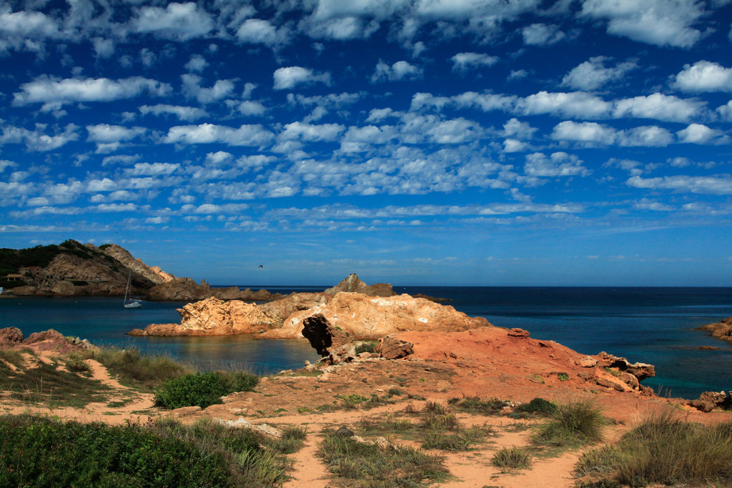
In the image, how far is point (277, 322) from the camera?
45562 millimetres

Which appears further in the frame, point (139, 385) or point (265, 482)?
point (139, 385)

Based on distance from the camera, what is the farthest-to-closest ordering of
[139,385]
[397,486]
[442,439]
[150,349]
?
[150,349] → [139,385] → [442,439] → [397,486]

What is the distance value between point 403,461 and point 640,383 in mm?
15992

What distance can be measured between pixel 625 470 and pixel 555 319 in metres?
58.8

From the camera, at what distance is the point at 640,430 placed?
7.45m

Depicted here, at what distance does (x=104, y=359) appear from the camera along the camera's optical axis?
16.1 m

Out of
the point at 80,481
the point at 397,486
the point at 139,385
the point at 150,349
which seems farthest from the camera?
the point at 150,349

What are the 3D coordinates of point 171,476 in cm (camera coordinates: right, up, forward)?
(-197, -235, 461)

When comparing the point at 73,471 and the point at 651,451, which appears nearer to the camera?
the point at 73,471

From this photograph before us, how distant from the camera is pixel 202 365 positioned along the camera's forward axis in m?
23.9

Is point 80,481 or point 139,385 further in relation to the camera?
point 139,385

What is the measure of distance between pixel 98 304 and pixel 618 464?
8578 centimetres

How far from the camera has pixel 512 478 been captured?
6008 mm

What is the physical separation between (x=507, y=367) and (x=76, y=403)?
13.1 meters

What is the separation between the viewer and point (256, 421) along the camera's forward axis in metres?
9.41

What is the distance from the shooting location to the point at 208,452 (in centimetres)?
542

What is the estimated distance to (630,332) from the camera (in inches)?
1667

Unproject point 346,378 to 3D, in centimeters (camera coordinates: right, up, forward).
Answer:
(-60, -413, 1402)

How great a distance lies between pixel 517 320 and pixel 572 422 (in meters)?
51.5

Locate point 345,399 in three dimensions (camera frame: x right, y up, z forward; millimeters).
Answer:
(-516, -3930, 11555)

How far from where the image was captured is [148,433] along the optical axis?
214 inches

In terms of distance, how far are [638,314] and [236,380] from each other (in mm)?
68908
